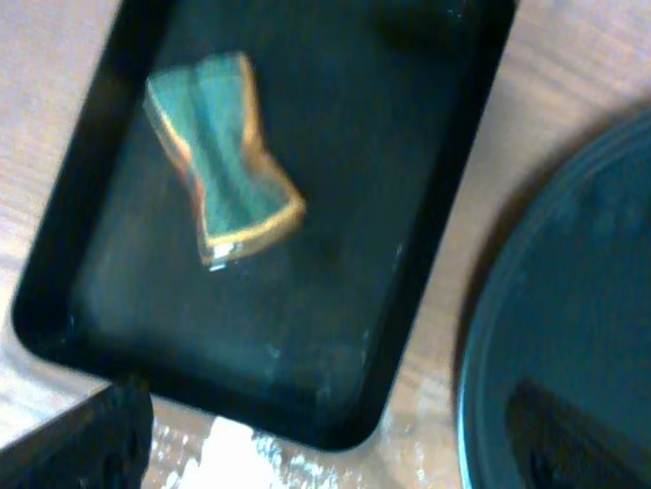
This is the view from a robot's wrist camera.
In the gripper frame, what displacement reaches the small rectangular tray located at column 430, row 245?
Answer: 5.3 cm to the right; 3.0 cm down; 13.8 cm forward
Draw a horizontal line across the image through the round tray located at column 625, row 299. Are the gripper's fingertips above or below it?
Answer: below
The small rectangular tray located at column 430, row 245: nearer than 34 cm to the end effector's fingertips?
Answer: yes
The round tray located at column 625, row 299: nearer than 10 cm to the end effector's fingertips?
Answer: no
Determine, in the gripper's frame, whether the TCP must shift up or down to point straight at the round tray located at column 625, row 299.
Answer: down
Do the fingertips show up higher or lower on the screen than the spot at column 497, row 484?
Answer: higher
